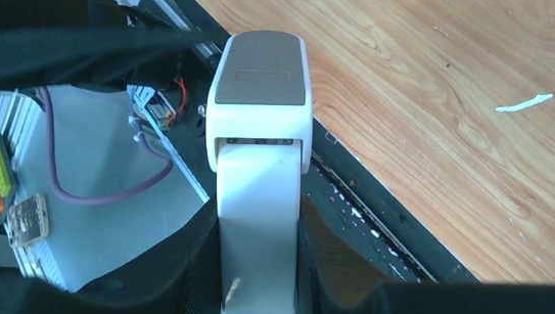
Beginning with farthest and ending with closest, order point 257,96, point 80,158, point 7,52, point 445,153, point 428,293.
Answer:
point 80,158 > point 445,153 > point 7,52 > point 257,96 > point 428,293

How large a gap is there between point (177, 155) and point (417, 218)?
287mm

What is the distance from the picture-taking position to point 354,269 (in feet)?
0.276

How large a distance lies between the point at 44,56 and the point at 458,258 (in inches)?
11.29

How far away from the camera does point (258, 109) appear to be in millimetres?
112

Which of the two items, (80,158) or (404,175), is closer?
(404,175)

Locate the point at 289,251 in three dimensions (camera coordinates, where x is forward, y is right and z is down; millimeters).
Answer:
(121, 3, 26)

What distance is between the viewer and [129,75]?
0.450 metres

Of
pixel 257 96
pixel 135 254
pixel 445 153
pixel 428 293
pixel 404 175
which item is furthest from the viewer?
pixel 135 254

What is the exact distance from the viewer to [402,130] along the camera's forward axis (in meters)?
0.338

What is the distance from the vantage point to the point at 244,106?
11.2 cm

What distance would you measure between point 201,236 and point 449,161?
257 millimetres

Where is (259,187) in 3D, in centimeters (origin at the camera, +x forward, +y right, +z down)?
(11.6, -0.5, 0.8)

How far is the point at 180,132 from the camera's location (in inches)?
19.86

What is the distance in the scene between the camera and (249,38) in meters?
0.149

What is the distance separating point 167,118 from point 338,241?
0.446 metres

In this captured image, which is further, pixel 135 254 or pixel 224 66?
pixel 135 254

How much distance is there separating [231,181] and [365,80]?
0.869 ft

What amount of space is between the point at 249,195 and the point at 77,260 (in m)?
0.655

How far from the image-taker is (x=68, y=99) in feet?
2.245

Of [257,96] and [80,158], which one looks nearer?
[257,96]

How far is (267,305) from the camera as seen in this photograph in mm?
125

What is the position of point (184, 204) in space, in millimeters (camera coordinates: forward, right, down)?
(506, -106, 54)
